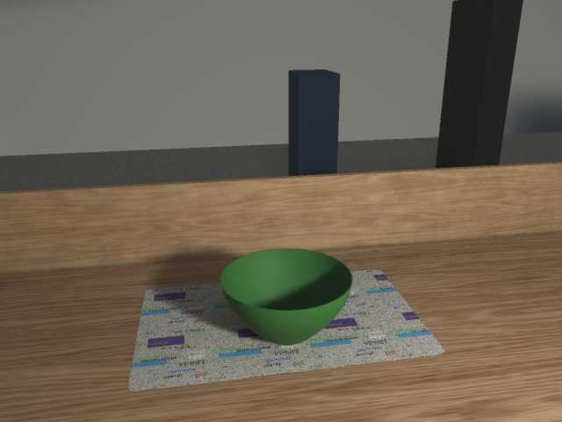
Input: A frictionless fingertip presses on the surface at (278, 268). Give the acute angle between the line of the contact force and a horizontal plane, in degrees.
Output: 26
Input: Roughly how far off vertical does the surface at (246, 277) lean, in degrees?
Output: 26
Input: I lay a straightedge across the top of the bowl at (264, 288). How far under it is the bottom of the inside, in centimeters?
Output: 11.7
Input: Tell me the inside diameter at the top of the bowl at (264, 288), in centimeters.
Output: 24.5
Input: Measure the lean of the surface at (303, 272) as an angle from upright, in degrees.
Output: 27
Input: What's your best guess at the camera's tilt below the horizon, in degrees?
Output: 20
